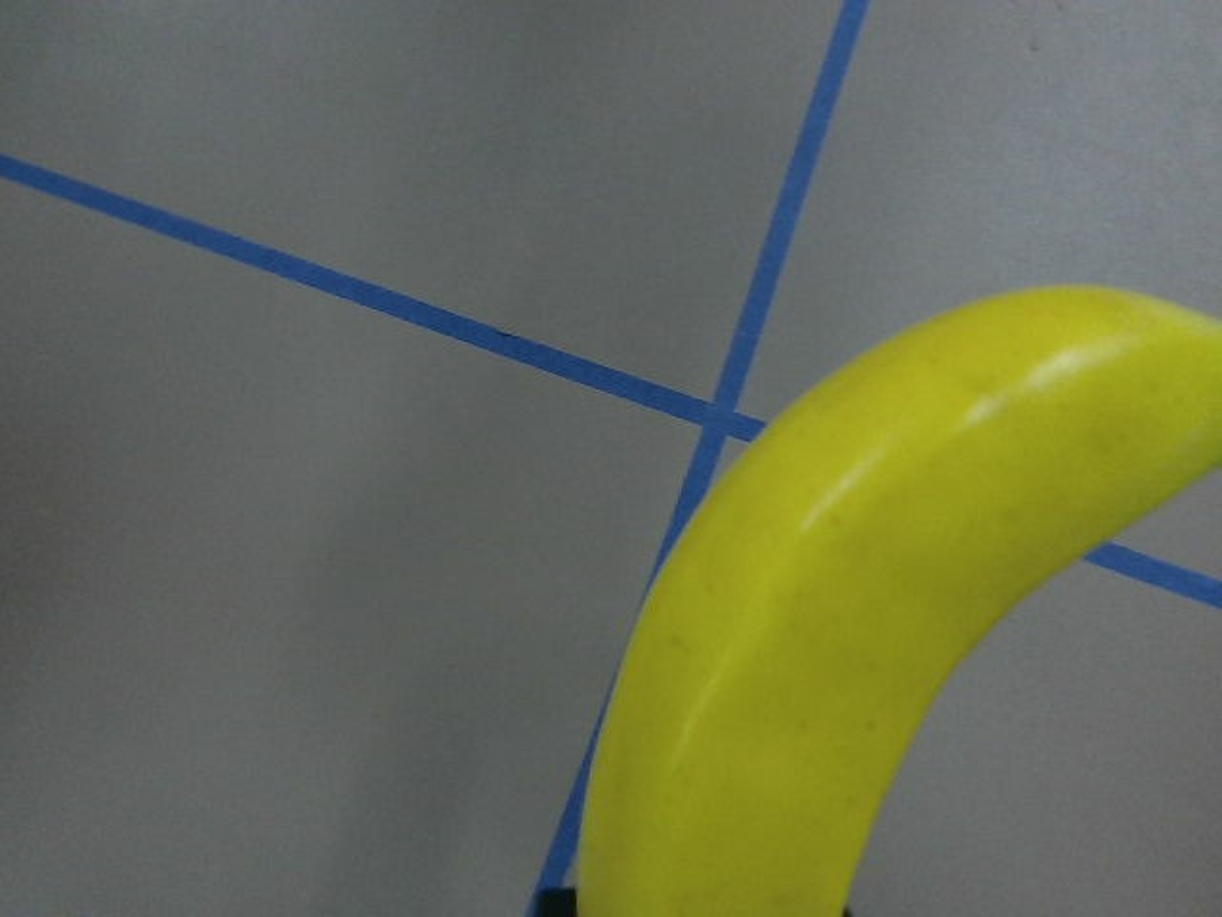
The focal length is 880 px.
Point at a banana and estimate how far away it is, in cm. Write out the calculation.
Location: (995, 440)
Edge pixels: (726, 473), (953, 663)
Apparent span = sqrt((953 - 726)**2 + (663 - 473)**2) = 296 px
True span ~ 3.6 cm
Distance = focal length * true span / apparent span = 880 * 3.6 / 296 = 10.7 cm
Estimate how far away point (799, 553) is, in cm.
10.4
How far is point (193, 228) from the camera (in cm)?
38.7
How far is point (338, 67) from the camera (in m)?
0.387
